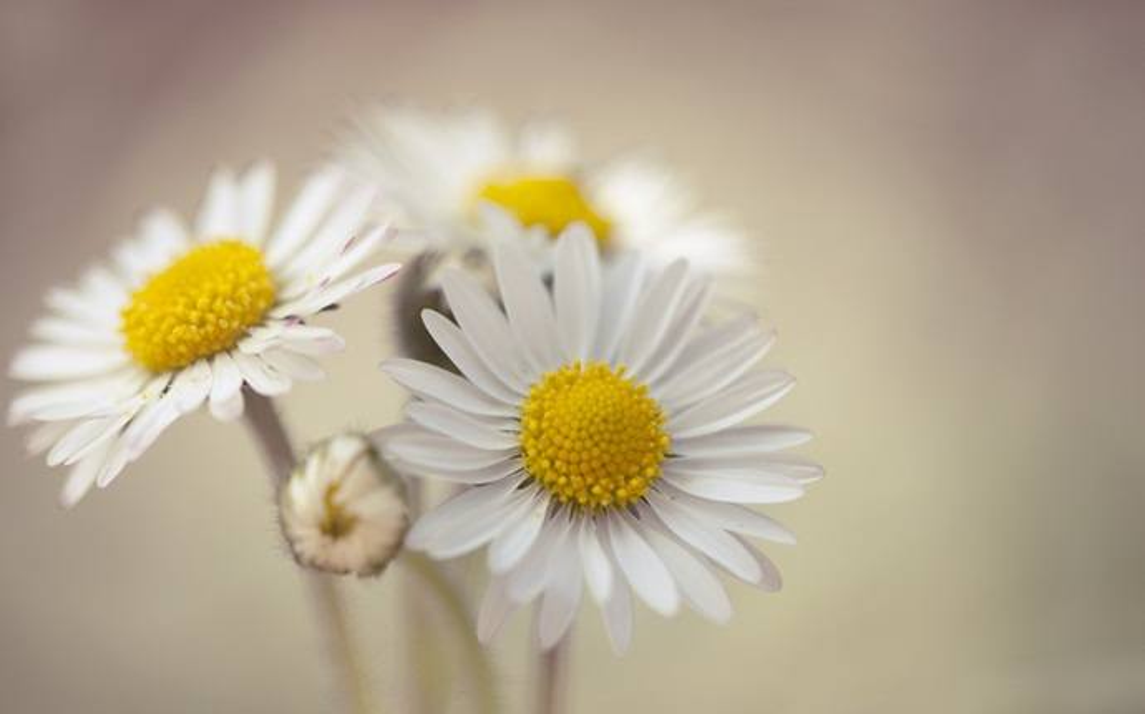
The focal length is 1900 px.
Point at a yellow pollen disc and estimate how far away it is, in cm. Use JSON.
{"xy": [198, 306], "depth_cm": 10.3}
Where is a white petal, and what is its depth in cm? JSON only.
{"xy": [752, 467], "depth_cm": 9.7}
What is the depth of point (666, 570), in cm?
9.3
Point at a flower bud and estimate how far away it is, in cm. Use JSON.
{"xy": [344, 508], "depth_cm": 9.1}
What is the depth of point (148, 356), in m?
0.104
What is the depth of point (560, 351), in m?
0.103
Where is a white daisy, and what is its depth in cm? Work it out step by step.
Position in the image: (596, 439)
Endpoints: (423, 316), (779, 578)
Apparent span = √((779 - 423)² + (578 - 316)²) = 442 px
Real span ≈ 2.3 cm
Depth = focal length · real span / apparent span = 1900 · 2.3 / 442 = 9.9 cm
